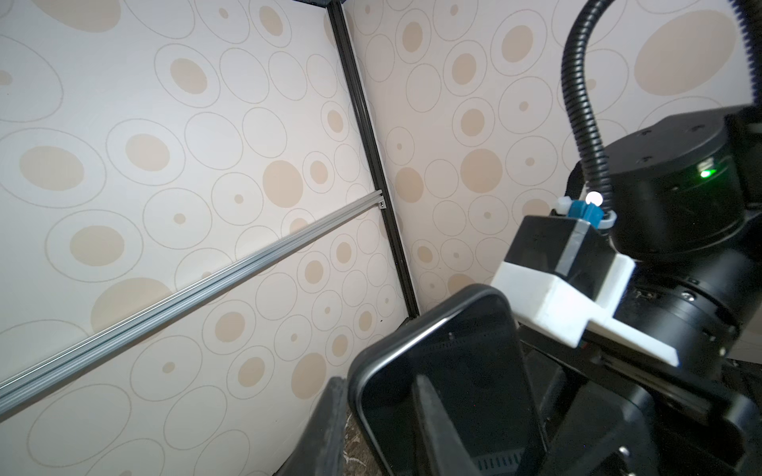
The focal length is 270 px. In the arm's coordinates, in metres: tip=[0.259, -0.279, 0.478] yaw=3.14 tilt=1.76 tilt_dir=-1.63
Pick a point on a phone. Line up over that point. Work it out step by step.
Phone: at (482, 371)
Where the gripper would land: (375, 392)
Offset right in the picture ≈ 0.041 m
Offset up in the picture ≈ 0.015 m
Picture right, in the arm's axes = (cos(yaw), sin(yaw)) = (cos(3.14), sin(3.14)) = (-1.000, 0.002)
Picture up, in the arm's axes = (-sin(yaw), cos(yaw)) = (-0.002, -1.000)
Move = offset right · picture right + offset up · picture up = 0.041 · (-1.000, 0.002) + 0.015 · (-0.002, -1.000) = (-0.041, -0.015) m
New position = tip + move = (0.259, -0.279) + (-0.041, -0.015) = (0.218, -0.294) m
Length of the move = √((-0.041)² + (-0.015)²) = 0.044 m
Lined up before moving (within 0.02 m)? 0.044 ≥ 0.02, so no
